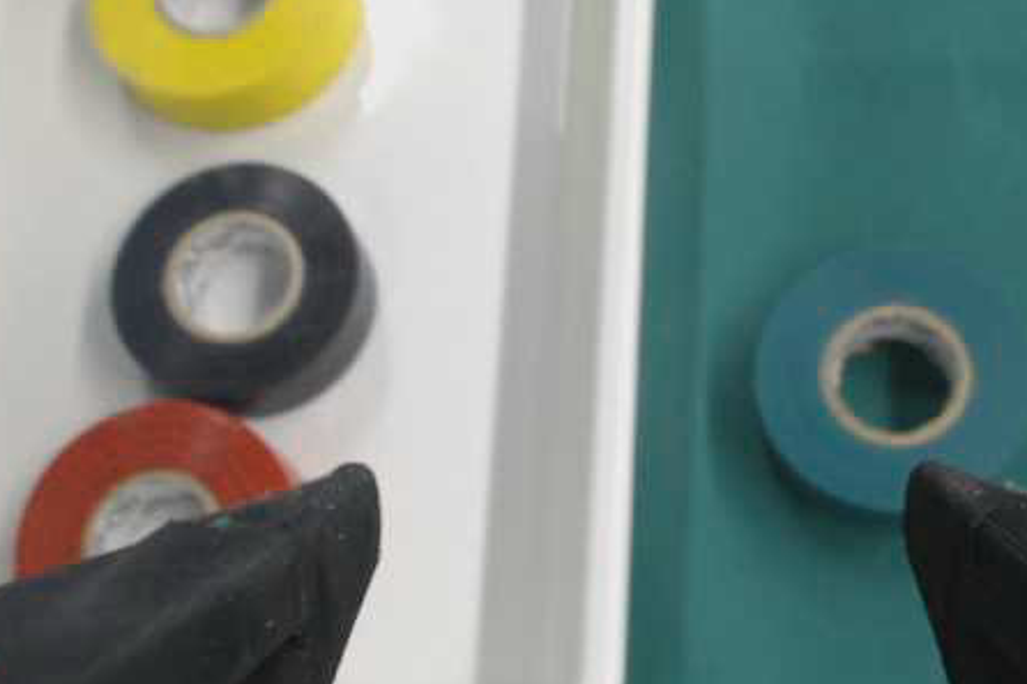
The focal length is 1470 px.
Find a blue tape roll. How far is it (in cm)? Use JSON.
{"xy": [855, 302], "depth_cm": 37.9}
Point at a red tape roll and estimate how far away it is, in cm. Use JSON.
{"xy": [169, 459], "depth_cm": 37.3}
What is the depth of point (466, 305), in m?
0.404
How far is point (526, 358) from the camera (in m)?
0.397
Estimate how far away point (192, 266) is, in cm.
39.8
